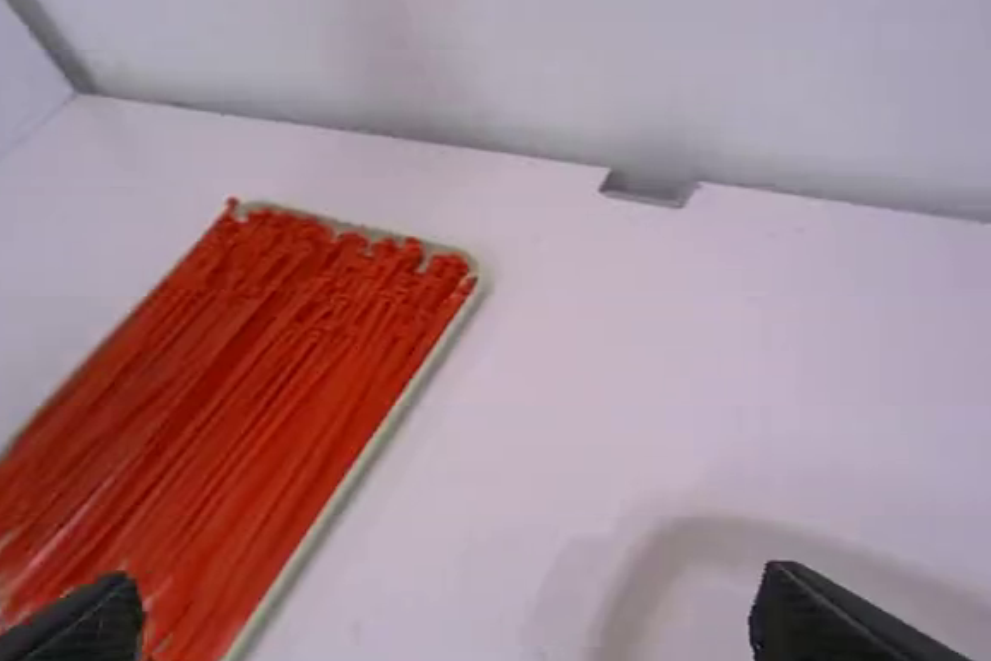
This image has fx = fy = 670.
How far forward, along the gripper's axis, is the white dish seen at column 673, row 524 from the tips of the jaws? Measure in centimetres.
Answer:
20.0
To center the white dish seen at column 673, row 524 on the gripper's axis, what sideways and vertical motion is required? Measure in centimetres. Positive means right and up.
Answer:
(+11.4, -15.2)
